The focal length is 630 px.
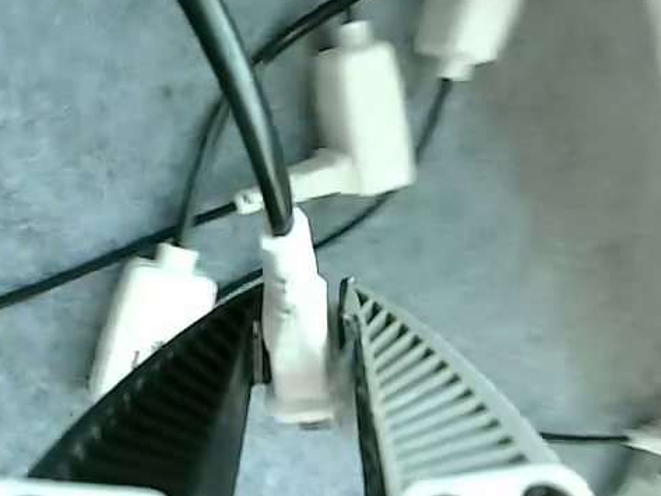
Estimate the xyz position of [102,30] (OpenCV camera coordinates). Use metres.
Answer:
(-0.071, -0.068, 0.192)

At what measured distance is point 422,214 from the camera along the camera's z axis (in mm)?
267

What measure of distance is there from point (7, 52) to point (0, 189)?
0.041m

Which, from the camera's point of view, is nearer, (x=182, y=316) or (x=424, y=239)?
(x=182, y=316)

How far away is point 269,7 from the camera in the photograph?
0.214 metres

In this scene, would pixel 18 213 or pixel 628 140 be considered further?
pixel 628 140

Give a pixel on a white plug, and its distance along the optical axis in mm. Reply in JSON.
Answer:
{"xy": [296, 349], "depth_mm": 117}

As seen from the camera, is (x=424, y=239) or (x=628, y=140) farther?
(x=628, y=140)

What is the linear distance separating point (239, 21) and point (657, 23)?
0.666 feet

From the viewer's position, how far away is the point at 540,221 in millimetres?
299

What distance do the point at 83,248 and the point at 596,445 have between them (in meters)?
0.296

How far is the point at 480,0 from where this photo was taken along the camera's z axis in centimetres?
22.0

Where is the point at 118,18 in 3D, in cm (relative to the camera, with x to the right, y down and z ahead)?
(-6.6, -7.2, 19.4)

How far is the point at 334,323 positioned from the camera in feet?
0.405

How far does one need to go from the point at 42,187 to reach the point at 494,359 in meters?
0.215

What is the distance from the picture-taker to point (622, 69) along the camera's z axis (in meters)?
0.296

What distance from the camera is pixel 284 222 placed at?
0.103m

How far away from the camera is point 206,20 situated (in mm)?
85
